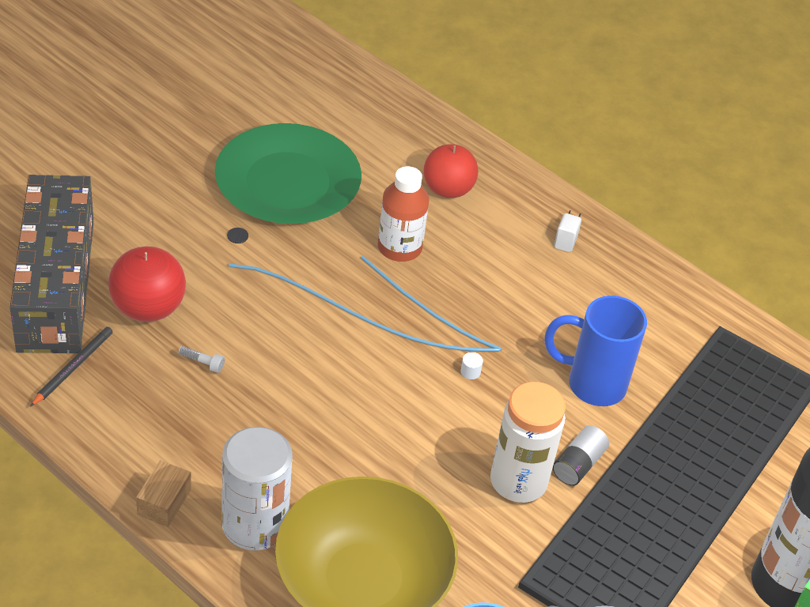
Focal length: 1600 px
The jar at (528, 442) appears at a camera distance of 1.57m.
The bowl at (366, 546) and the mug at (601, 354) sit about 0.32m from each other.
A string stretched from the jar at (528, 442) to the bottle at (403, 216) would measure 0.36m.
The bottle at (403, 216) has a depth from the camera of 1.81m.
